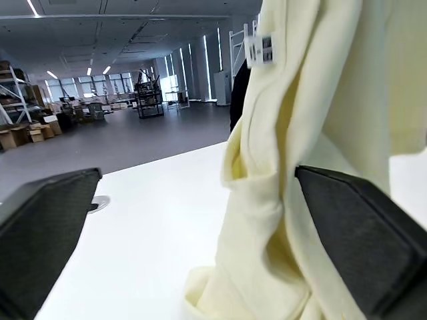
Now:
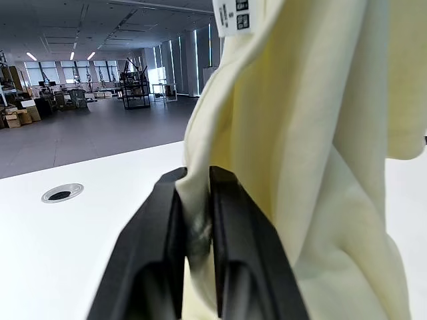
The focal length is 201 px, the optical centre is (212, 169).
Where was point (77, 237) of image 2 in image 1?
[110, 248]
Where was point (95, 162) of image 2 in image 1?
[118, 174]
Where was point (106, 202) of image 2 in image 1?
[133, 213]
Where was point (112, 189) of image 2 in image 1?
[137, 200]
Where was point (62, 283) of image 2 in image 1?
[101, 294]
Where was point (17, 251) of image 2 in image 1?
hidden
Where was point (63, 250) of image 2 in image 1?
[98, 261]
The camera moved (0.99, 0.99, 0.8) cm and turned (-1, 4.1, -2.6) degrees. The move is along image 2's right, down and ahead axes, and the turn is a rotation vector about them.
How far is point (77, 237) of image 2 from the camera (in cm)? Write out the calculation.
Match in image 1: (110, 248)
Lens distortion: small
Corrected for the turn = (110, 248) rotated by (1, -4.1, 2.6) degrees = (88, 242)
Parallax in x = 88 - 77 = 11 px
Pixels from centre = 88 - 212 = -124 px
Depth = (focal length · move right - pixels from centre · move ahead) / parallax = (201 · 0.99 - (-124) · 0.8) / 11 = (198.99 - (-99.2)) / 11 = 298.19 / 11 = 27.1 cm
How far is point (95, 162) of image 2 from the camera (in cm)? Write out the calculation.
Match in image 1: (118, 174)
Lens distortion: small
Corrected for the turn = (118, 174) rotated by (1, -4.1, 2.6) degrees = (100, 166)
Parallax in x = 100 - 95 = 5 px, too small to triangulate
Estimated depth ≈ 53.0 cm
